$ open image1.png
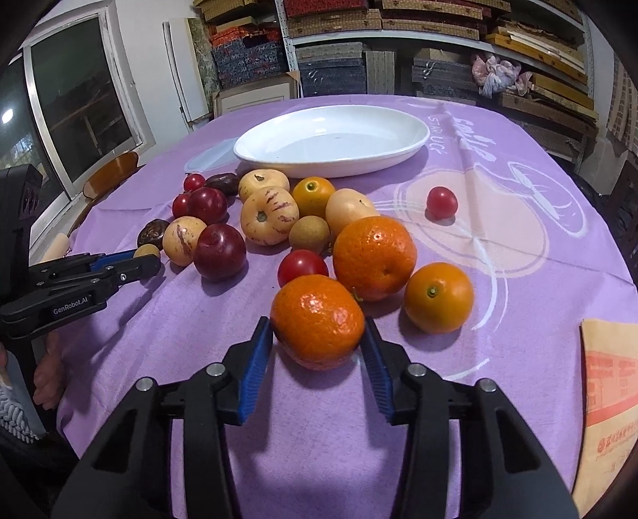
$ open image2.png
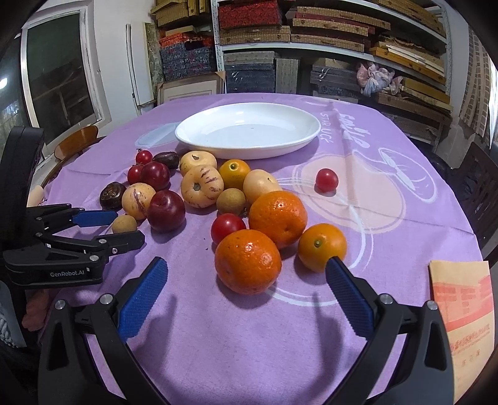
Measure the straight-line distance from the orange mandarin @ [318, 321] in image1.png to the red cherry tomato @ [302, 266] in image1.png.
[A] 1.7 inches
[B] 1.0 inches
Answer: A
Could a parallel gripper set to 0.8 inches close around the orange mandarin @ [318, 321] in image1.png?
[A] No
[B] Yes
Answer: A
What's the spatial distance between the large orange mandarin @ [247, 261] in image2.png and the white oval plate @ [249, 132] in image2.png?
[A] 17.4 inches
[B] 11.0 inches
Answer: B
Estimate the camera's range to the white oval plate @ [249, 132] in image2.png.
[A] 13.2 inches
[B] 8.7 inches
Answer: A
